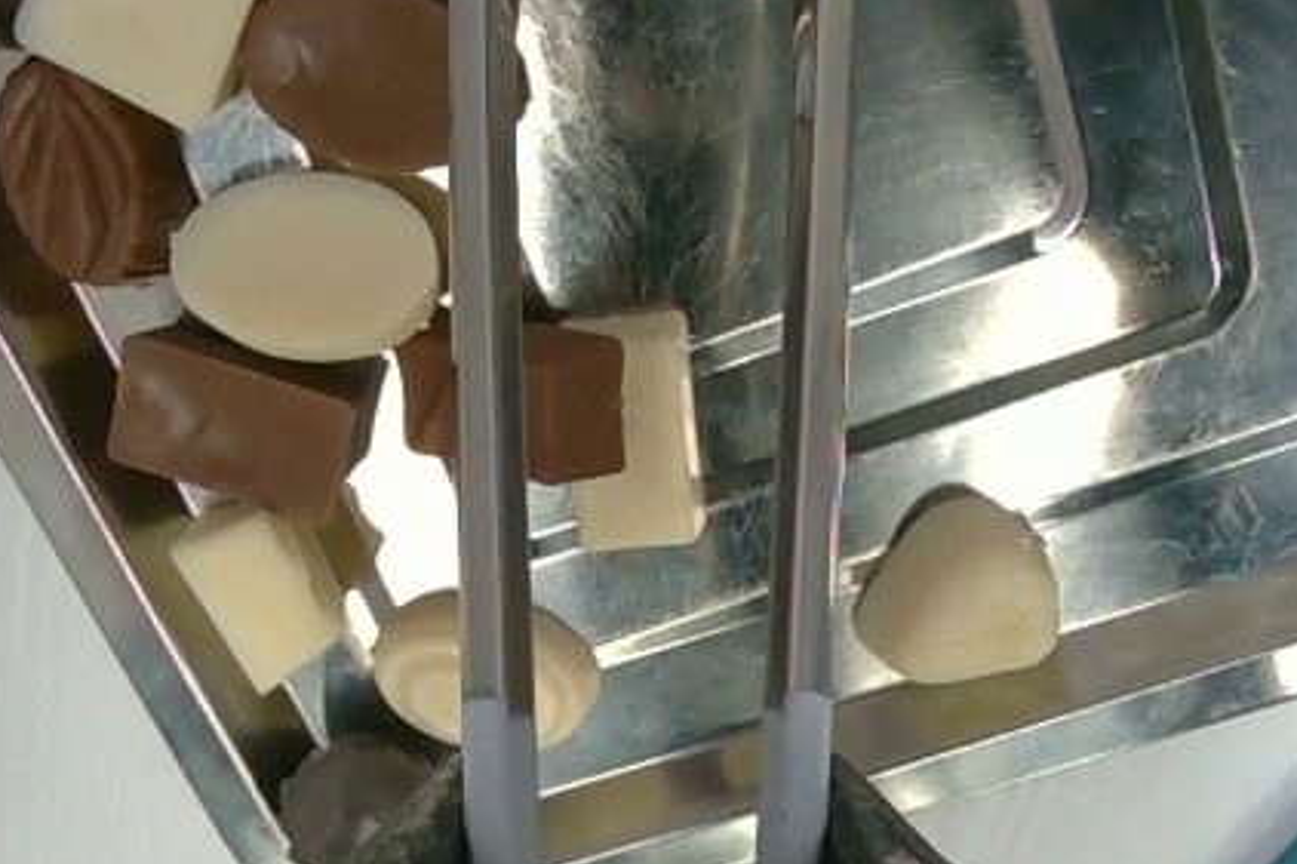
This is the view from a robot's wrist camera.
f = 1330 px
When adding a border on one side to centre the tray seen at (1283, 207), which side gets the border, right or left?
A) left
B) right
B) right
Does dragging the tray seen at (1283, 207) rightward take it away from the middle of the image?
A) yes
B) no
A) yes
